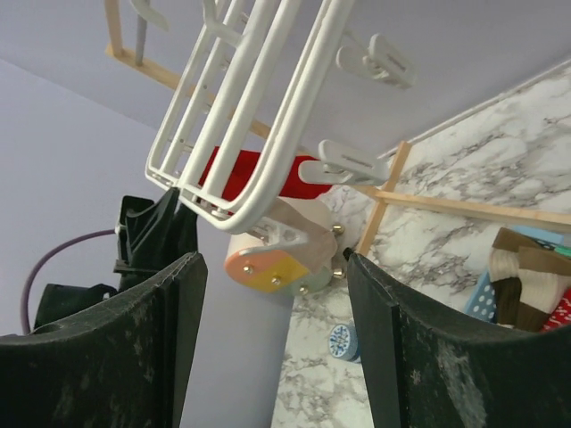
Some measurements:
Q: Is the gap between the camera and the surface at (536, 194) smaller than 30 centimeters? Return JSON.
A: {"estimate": false}
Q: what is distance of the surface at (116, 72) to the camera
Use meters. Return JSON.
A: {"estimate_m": 0.753}
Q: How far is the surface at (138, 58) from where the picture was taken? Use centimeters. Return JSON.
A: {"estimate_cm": 49.5}
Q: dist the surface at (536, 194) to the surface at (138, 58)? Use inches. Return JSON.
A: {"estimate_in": 24.0}
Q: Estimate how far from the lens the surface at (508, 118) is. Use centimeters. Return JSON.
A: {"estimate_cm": 59.5}
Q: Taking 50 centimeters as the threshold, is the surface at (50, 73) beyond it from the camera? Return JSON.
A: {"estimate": true}
